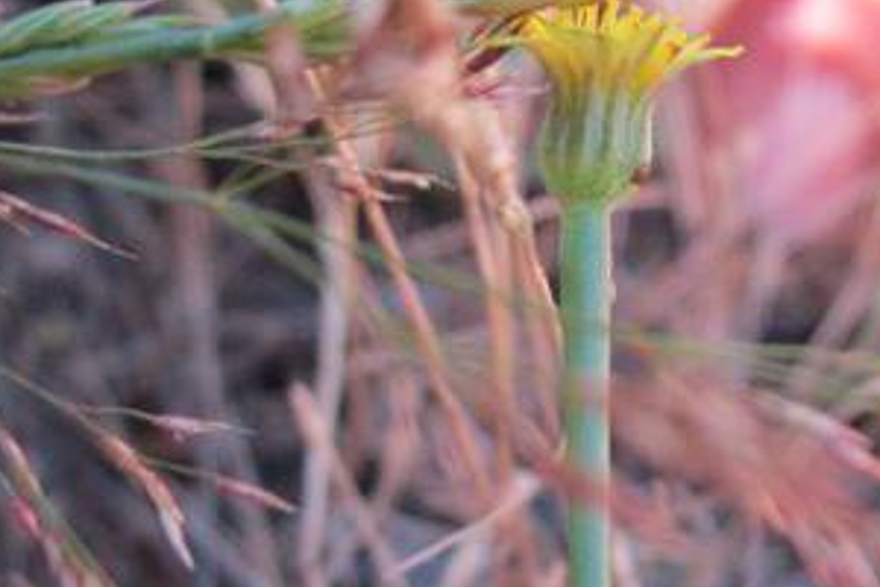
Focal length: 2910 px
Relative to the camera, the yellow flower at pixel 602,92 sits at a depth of 7in.
